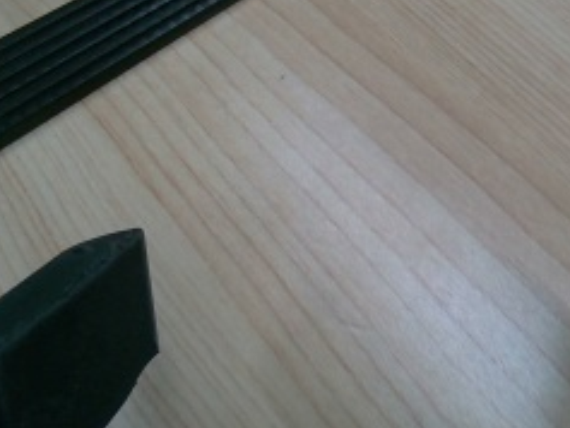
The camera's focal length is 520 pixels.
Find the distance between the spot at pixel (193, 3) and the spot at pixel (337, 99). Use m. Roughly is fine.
0.06 m
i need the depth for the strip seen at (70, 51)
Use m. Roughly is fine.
0.17 m
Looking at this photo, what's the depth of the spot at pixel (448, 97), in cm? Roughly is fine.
14 cm
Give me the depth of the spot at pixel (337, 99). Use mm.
147 mm
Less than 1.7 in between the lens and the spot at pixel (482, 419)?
no
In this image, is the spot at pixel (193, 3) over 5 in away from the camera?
yes
